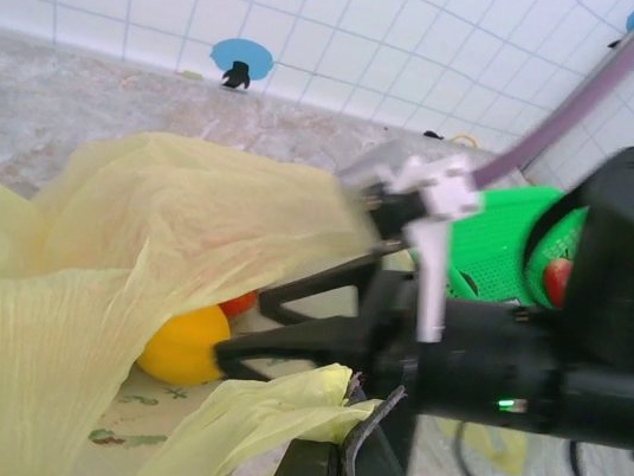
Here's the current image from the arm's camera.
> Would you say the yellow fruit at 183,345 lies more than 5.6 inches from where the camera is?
yes
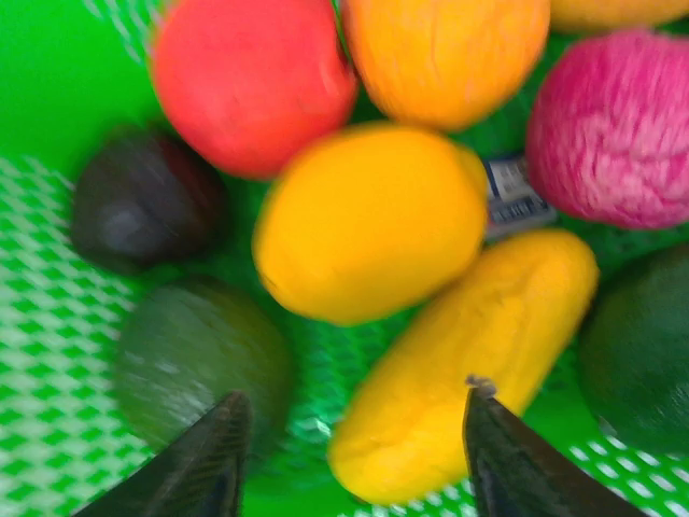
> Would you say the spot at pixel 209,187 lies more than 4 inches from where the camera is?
yes
